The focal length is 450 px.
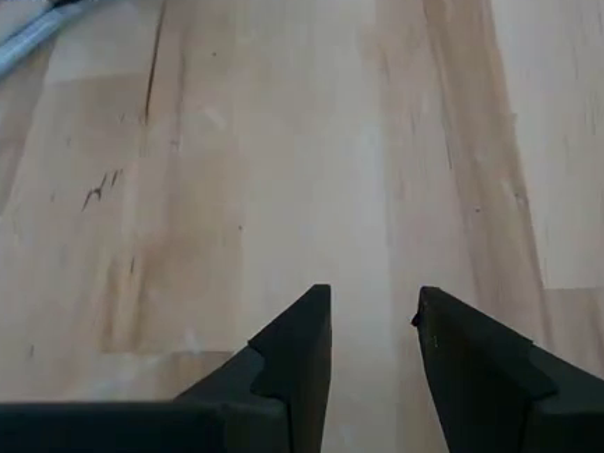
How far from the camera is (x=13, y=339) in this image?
0.154 metres

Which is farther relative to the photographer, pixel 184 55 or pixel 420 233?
pixel 184 55

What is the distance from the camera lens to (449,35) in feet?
0.547

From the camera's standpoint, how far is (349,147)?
0.156 meters

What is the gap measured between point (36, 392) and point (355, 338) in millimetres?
99

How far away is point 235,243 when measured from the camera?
0.492 feet

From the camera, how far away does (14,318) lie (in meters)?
0.156

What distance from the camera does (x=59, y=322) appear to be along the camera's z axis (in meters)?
0.153

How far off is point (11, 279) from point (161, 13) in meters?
0.120

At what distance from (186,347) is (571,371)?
0.109m

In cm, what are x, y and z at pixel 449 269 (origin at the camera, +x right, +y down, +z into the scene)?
(4.5, 1.3, 13.4)

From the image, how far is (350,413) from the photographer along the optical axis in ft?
0.409

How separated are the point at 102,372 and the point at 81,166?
0.247 feet

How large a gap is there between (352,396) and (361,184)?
6.6 centimetres

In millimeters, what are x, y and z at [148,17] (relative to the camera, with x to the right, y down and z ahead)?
(-64, -88, 197)

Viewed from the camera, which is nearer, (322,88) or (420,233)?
(420,233)

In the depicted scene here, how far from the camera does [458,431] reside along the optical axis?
0.080 metres

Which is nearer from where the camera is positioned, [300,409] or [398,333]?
[300,409]

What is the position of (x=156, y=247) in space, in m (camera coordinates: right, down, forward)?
(-0.048, 0.007, 0.155)

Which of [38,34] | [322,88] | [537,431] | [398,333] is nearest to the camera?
[537,431]

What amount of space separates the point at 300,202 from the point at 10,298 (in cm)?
10.3

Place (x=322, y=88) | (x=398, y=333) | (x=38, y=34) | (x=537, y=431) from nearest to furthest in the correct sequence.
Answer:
(x=537, y=431)
(x=398, y=333)
(x=322, y=88)
(x=38, y=34)

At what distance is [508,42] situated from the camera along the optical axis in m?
0.161
